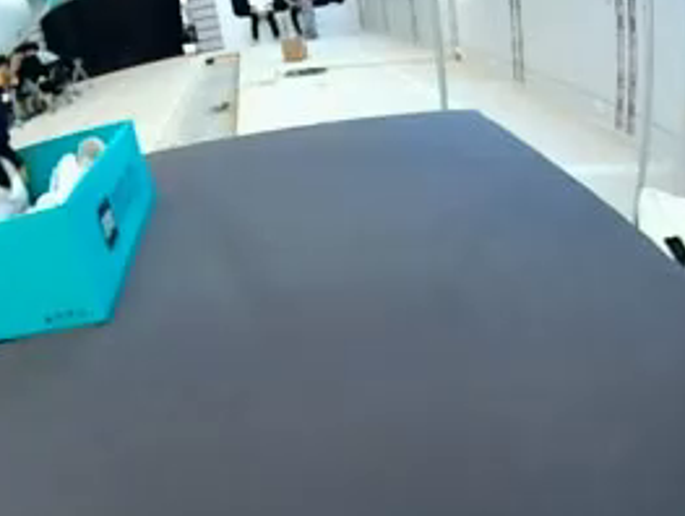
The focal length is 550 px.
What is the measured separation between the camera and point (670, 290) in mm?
517

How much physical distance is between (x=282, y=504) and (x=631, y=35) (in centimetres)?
403.0

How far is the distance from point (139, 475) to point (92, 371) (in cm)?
15.1

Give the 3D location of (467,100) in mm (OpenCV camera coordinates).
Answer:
(1110, -1389, 4616)

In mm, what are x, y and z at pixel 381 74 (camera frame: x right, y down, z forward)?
(444, -1903, 5492)

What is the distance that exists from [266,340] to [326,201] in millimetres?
312

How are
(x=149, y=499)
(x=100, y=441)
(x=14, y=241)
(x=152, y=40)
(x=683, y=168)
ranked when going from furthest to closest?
(x=152, y=40) → (x=683, y=168) → (x=14, y=241) → (x=100, y=441) → (x=149, y=499)

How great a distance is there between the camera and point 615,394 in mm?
394

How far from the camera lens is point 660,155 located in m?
3.046

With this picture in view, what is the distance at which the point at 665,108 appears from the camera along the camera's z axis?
9.737 feet

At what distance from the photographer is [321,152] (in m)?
0.953

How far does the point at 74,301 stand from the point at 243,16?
7915 mm

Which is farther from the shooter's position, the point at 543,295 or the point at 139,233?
the point at 139,233

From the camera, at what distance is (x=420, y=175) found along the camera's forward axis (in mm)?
819

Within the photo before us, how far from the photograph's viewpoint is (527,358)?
442 millimetres

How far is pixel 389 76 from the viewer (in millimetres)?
5359

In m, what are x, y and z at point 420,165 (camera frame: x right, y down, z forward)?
(0.124, -0.147, 0.857)

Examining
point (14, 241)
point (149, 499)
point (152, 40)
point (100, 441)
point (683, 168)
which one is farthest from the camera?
point (152, 40)

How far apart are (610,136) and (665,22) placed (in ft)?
3.537

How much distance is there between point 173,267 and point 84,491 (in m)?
0.329

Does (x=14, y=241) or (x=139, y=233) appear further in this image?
(x=139, y=233)

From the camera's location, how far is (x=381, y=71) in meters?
5.655
